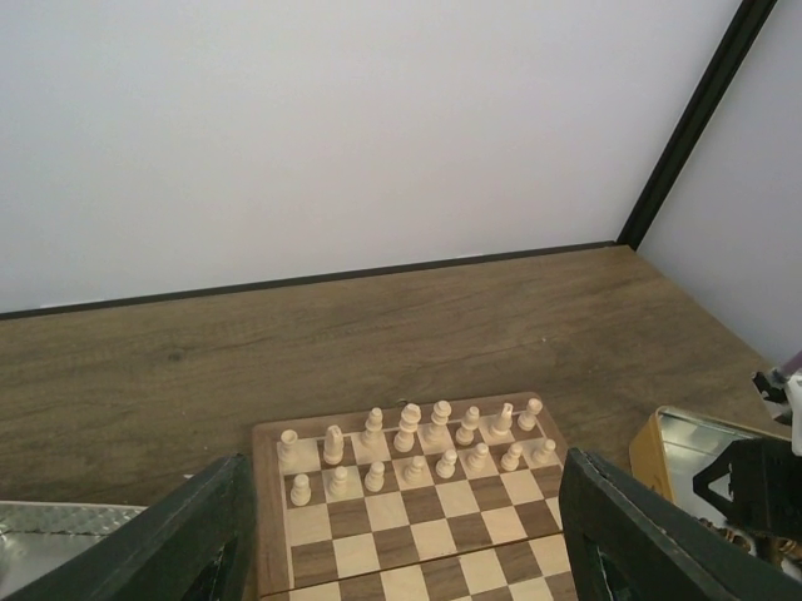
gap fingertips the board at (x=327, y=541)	31.2 centimetres.
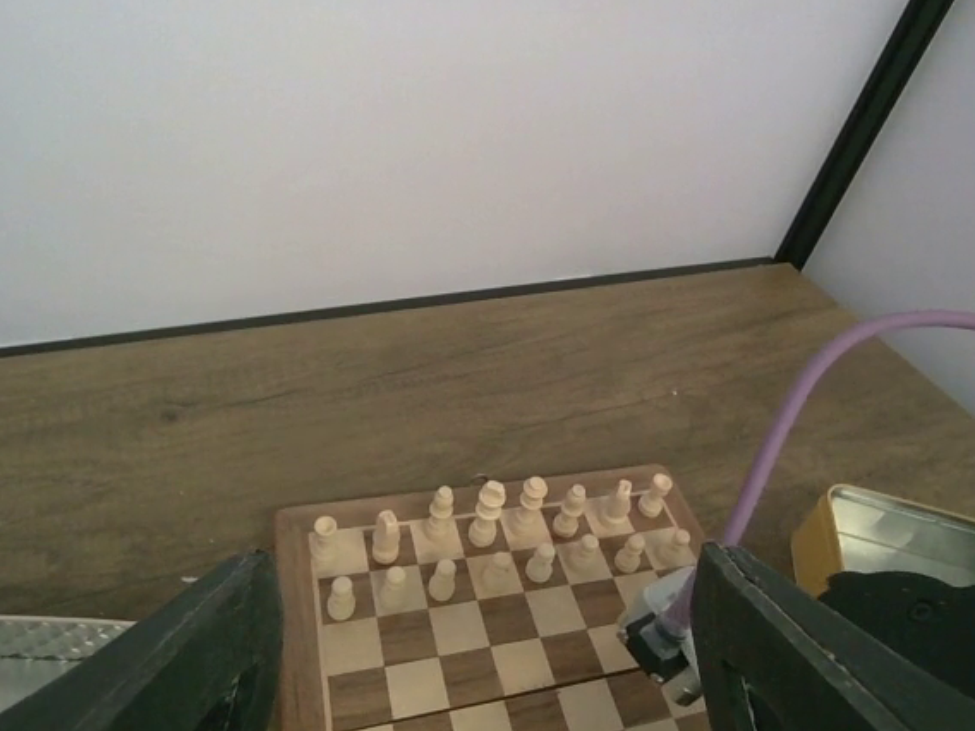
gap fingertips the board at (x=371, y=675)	31.1 centimetres.
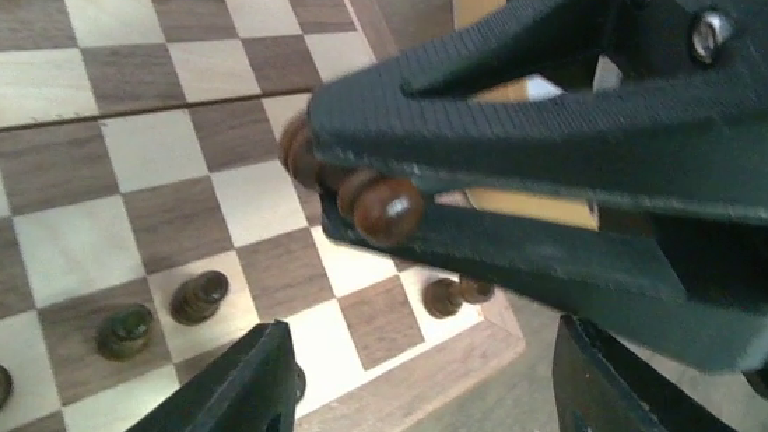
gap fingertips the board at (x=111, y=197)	14.0 centimetres.
